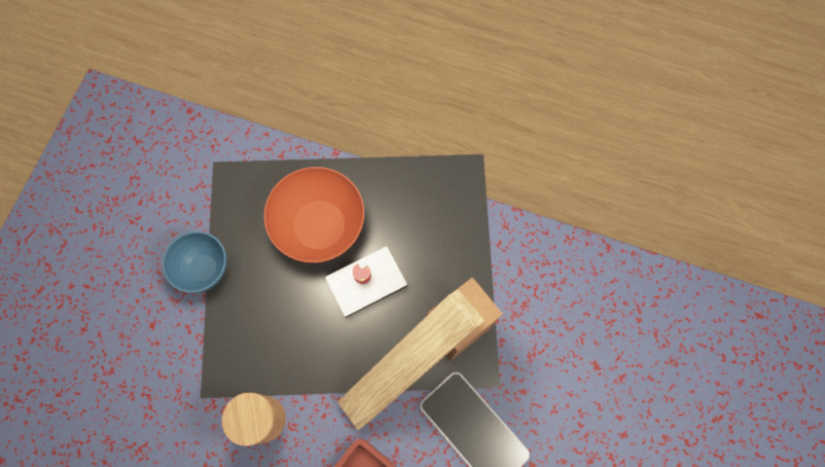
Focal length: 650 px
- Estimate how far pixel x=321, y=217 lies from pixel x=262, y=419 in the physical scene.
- 29 centimeters
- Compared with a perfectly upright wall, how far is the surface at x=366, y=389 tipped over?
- 45 deg
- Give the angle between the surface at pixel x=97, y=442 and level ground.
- 0 deg
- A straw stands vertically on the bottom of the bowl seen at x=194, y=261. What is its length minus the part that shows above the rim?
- 4 centimeters
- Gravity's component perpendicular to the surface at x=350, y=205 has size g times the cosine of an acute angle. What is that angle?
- 53 deg
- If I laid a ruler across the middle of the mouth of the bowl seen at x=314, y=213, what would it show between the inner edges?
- 13 centimeters
